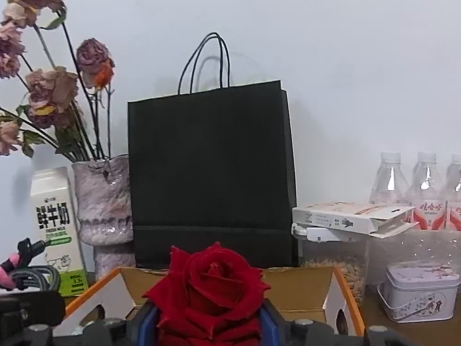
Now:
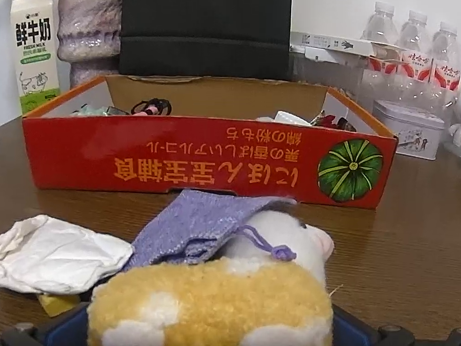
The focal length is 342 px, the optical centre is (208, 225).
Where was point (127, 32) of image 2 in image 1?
[137, 221]
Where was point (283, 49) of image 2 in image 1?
[286, 234]
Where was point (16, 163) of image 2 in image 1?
out of view
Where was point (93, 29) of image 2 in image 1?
[107, 216]
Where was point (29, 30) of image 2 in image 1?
[48, 214]
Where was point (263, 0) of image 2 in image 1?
[260, 184]
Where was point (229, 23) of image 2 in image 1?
[230, 211]
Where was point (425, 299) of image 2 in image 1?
out of view
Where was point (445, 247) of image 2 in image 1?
out of view
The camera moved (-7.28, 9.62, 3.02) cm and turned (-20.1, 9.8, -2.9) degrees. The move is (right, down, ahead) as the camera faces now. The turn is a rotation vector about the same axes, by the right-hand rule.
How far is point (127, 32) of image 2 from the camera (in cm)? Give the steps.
Same point in image 1: (137, 221)
Lens distortion: too large to triangulate
Depth ≈ 44.9 cm
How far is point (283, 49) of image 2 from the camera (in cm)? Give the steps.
Same point in image 1: (286, 234)
Lens distortion: too large to triangulate
Depth ≈ 41.7 cm
